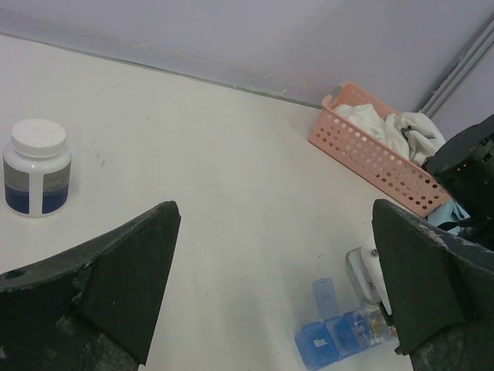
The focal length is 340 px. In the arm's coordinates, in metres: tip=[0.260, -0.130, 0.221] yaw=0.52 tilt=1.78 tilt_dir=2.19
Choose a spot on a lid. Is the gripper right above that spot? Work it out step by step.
Lid: pixel (39, 138)
Where the gripper would land: below the image
Error right in the image ≈ -0.164 m
Error up in the image ≈ 0.132 m
Image right, in the arm's axes = (cos(yaw), sin(yaw)) = (cos(0.52), sin(0.52)) = (0.868, 0.497)
Image up, in the arm's axes = (-sin(yaw), cos(yaw)) = (-0.497, 0.868)
Move = error right × image right + error up × image up = -0.164 × (0.868, 0.497) + 0.132 × (-0.497, 0.868) = (-0.208, 0.033) m
New position = tip + move = (0.260, -0.130) + (-0.208, 0.033) = (0.052, -0.097) m
Length of the move = √((-0.208)² + 0.033²) = 0.211 m
Lined up (within 0.02 m)? 0.211 ≥ 0.02, so no
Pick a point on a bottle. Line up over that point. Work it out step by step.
Bottle: pixel (37, 155)
Where the gripper would land: below the image
Error right in the image ≈ -0.161 m
Error up in the image ≈ 0.122 m
Image right, in the arm's axes = (cos(yaw), sin(yaw)) = (cos(0.52), sin(0.52)) = (0.868, 0.497)
Image up, in the arm's axes = (-sin(yaw), cos(yaw)) = (-0.497, 0.868)
Move = error right × image right + error up × image up = -0.161 × (0.868, 0.497) + 0.122 × (-0.497, 0.868) = (-0.200, 0.026) m
New position = tip + move = (0.260, -0.130) + (-0.200, 0.026) = (0.060, -0.104) m
Length of the move = √((-0.200)² + 0.026²) = 0.202 m
Lined up before moving (within 0.02 m)? 0.202 ≥ 0.02, so no
